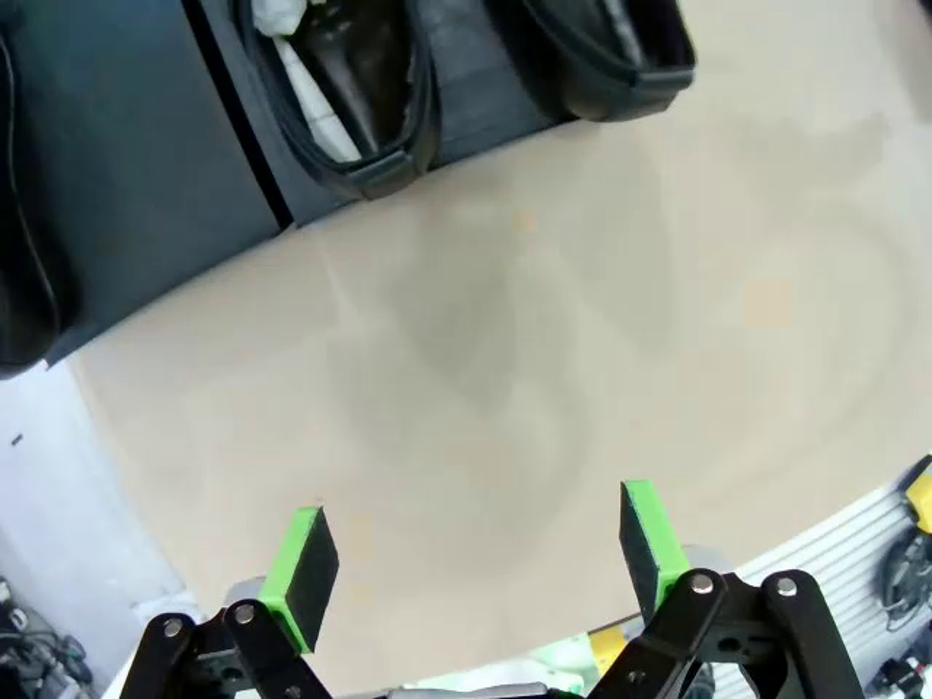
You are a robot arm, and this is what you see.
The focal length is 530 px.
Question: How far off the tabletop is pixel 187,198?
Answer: 0.073 m.

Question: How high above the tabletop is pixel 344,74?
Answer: 0.112 m.

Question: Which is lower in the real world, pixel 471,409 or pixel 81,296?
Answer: Pixel 471,409.

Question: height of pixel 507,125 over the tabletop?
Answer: 0.062 m.

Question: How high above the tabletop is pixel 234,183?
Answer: 0.072 m.

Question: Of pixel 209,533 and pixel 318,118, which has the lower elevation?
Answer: Pixel 209,533.

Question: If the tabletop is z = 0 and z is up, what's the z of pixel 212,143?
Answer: 0.079 m.

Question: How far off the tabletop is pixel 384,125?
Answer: 0.113 m.

